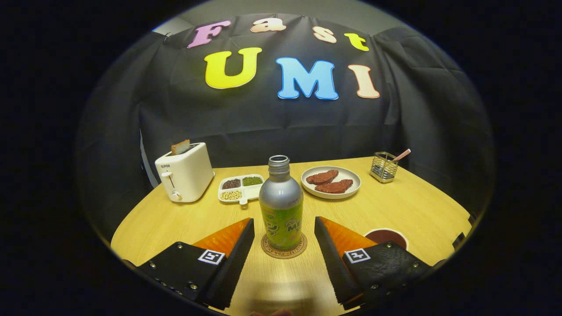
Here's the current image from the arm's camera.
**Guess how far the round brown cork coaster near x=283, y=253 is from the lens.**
7.8 inches from the camera.

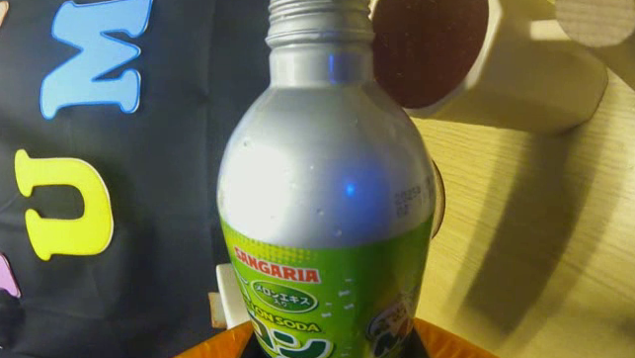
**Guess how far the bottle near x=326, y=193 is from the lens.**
2.8 inches from the camera.

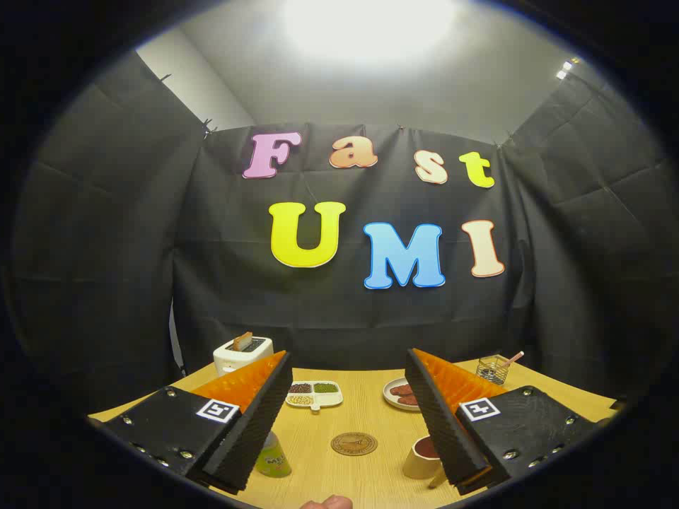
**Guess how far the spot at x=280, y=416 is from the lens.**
15.4 inches from the camera.

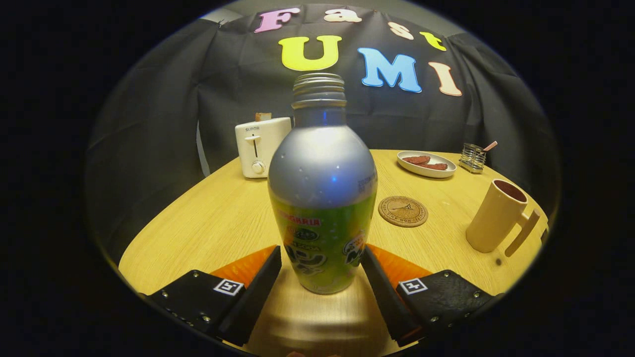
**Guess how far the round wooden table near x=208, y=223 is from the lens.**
8.5 inches from the camera.

